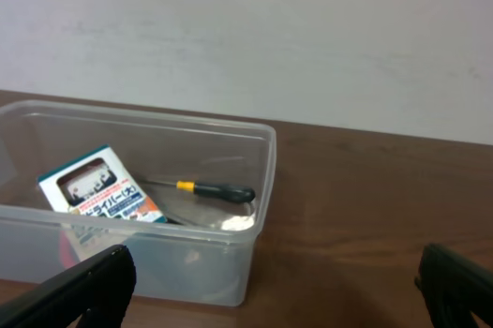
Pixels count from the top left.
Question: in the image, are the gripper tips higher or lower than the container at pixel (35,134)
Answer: The gripper tips are lower in the image.

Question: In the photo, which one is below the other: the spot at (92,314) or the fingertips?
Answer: The spot at (92,314) appears below the fingertips in the photo.

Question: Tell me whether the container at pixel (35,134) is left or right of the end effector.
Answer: Going by the photo, left.

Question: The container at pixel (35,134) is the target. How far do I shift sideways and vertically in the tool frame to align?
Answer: It's 0.286 m to the left and 0.054 m down in the gripper's frame.

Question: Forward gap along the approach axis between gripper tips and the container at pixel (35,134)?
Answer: Estimated 0.268 m.

